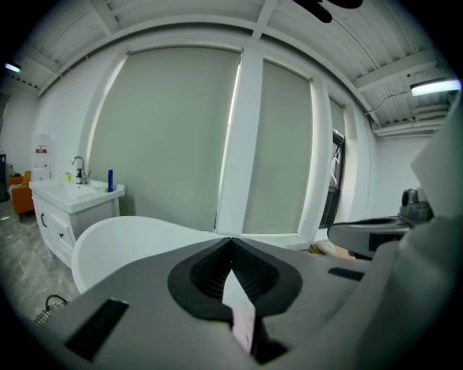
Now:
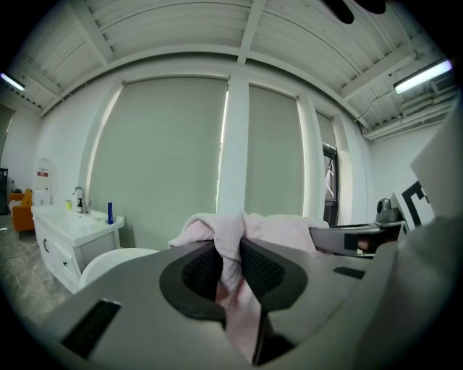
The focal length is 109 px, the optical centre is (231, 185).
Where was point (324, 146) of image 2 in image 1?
[334, 132]
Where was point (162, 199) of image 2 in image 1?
[165, 169]
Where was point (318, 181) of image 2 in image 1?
[325, 166]
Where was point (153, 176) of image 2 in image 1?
[157, 145]
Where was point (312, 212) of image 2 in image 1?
[315, 196]
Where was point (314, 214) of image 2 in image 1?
[317, 199]
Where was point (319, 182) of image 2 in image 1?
[326, 167]
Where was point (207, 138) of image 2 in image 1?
[216, 109]
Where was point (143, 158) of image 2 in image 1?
[148, 127]
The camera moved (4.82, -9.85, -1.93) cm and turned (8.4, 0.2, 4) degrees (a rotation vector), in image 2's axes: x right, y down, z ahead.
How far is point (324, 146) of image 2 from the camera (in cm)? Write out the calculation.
Same point in image 1: (334, 132)
Lens distortion: too large to triangulate
Depth ≈ 132.8 cm
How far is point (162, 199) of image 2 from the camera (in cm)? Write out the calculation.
Same point in image 1: (165, 169)
Lens distortion: too large to triangulate
Depth ≈ 89.9 cm
